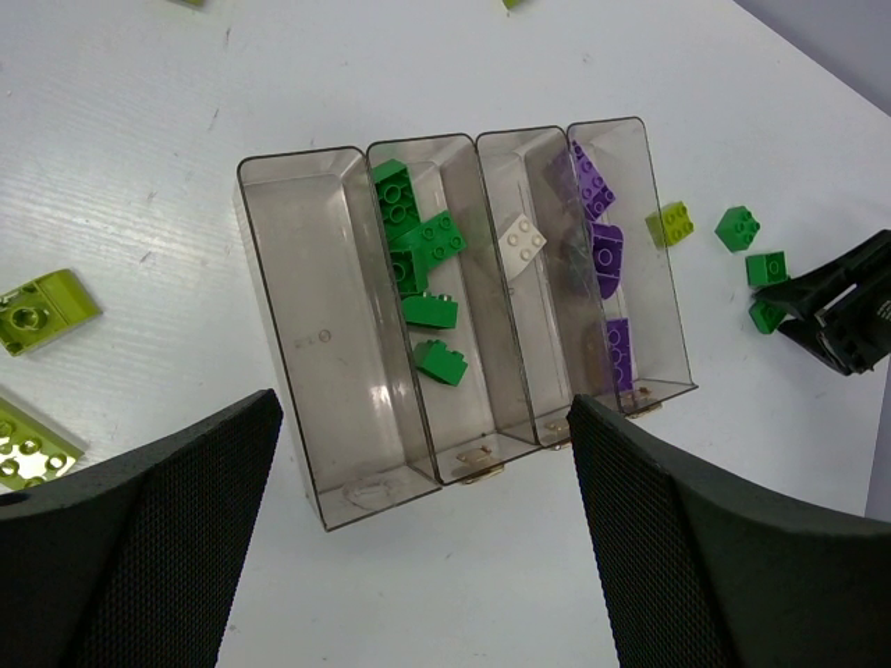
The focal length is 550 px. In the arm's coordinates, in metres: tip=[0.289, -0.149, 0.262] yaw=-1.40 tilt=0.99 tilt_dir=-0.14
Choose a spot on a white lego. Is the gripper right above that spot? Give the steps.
White lego: at (521, 242)
Where the gripper would land: (287, 375)
Offset right in the image ≈ 0.174 m
Offset up in the image ≈ 0.105 m
Image right, in the arm's axes = (cos(yaw), sin(yaw)) = (cos(-1.40), sin(-1.40)) = (0.170, -0.985)
Image up, in the arm's axes = (-sin(yaw), cos(yaw)) = (0.985, 0.170)
Move = offset right * image right + offset up * image up = 0.174 * (0.170, -0.985) + 0.105 * (0.985, 0.170) = (0.133, -0.154) m
Goal = tip + move = (0.289, -0.149) + (0.133, -0.154) = (0.422, -0.303) m
Length of the move = sqrt(0.133^2 + (-0.154)^2) = 0.203 m
Lined up (within 0.02 m)? 0.203 >= 0.02, so no
